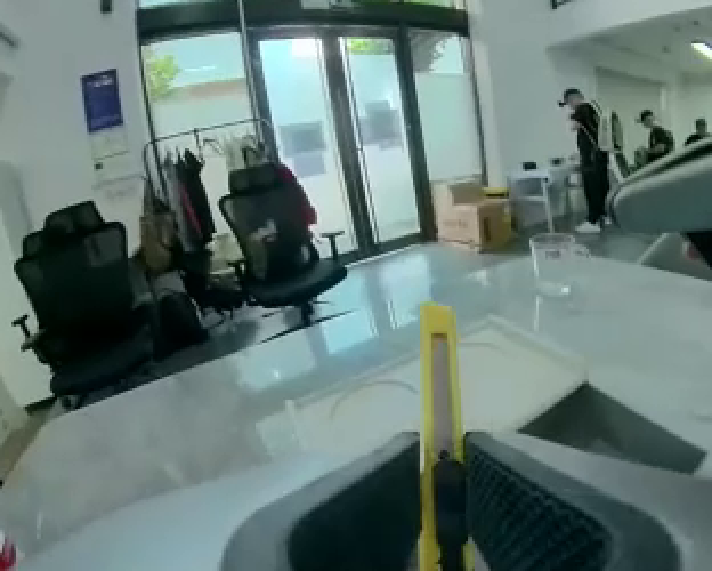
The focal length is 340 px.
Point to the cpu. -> Not in this picture.
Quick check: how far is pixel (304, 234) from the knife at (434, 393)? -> ~7 feet.
